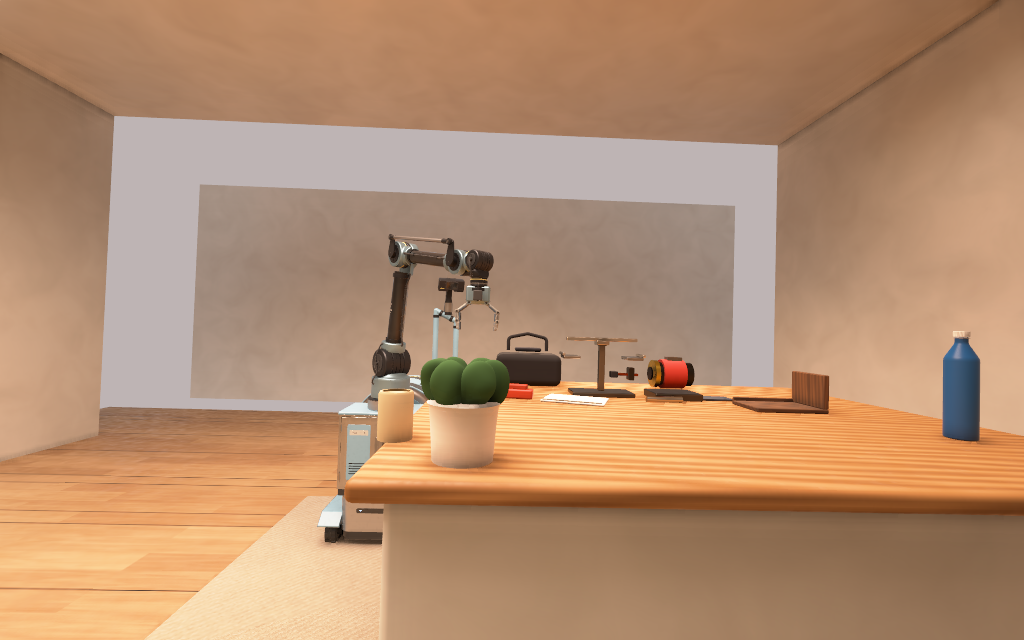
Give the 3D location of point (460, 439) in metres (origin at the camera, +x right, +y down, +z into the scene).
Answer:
(-0.091, 0.210, 0.770)

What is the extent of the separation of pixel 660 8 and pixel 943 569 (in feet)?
8.376

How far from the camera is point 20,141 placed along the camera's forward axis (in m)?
2.982

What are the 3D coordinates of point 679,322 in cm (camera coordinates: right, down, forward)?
(218.3, 3.3, 570.9)

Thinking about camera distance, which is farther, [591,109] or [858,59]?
[591,109]

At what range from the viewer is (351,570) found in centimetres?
172.1

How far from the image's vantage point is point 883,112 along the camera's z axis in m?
2.794

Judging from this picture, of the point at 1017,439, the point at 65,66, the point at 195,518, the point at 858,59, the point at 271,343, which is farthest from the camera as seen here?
the point at 271,343

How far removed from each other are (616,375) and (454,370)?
1.090 metres

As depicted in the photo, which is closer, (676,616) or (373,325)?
(676,616)

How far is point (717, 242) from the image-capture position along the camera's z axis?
574.5cm

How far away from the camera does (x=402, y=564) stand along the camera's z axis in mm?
745

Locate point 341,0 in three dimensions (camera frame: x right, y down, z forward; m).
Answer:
(-0.892, -1.672, 2.293)

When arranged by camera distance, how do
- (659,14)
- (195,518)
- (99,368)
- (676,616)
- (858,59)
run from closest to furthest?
(676,616)
(195,518)
(659,14)
(858,59)
(99,368)

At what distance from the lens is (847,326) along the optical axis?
9.933 feet

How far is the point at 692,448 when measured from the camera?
3.148 feet

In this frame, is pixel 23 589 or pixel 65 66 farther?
pixel 65 66

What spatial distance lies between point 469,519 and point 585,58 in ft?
9.280

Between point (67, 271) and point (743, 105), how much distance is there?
5222 millimetres

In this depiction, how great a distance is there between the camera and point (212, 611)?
4.768 feet

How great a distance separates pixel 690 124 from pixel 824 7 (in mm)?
1300

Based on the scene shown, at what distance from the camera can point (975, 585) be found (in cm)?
77.5

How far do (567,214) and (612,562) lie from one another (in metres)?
5.278
